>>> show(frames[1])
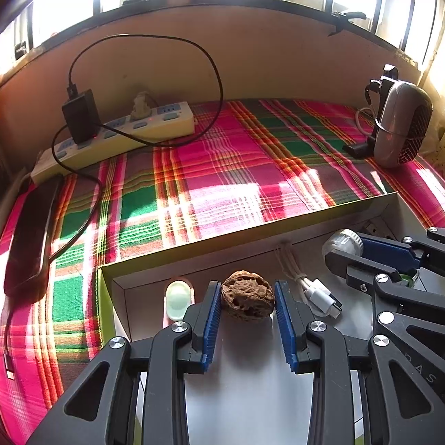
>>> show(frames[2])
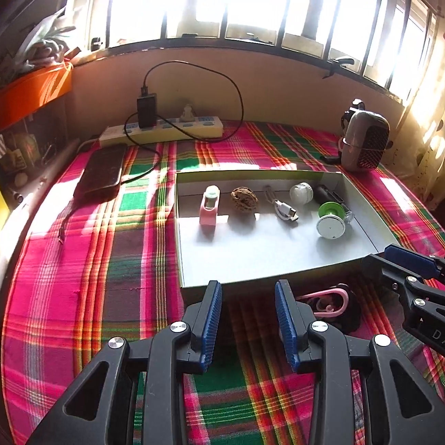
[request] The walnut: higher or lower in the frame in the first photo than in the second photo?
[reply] lower
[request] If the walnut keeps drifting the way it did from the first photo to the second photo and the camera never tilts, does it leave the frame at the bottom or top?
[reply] top
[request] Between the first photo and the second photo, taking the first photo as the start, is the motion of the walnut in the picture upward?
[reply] yes
